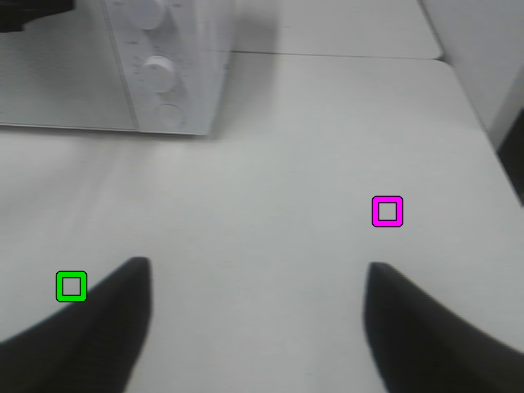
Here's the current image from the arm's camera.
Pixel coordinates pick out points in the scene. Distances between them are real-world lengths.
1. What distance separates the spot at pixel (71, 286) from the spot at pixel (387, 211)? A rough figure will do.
333 millimetres.
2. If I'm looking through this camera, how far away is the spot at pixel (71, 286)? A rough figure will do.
390 millimetres.
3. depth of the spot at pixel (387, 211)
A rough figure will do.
456 millimetres.
